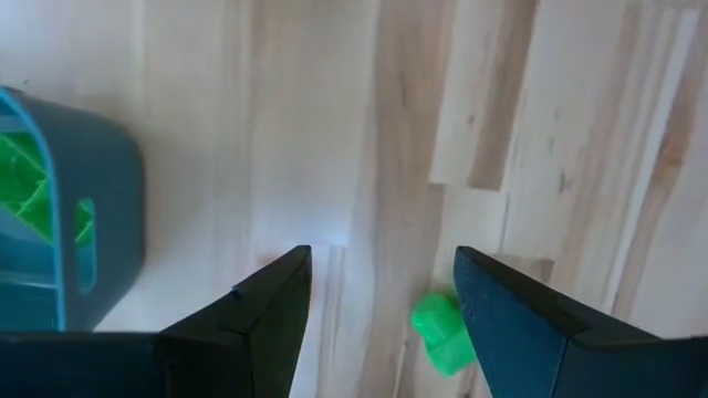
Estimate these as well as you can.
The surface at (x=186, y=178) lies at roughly 22.1 centimeters from the camera.
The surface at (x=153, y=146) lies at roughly 21.8 centimeters from the camera.
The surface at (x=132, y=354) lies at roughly 3.5 centimeters from the camera.
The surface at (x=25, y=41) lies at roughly 20.9 centimeters from the camera.
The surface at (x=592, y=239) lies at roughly 22.1 centimeters from the camera.
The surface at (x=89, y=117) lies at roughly 18.7 centimeters from the camera.
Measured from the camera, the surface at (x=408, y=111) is 20.9 centimeters away.
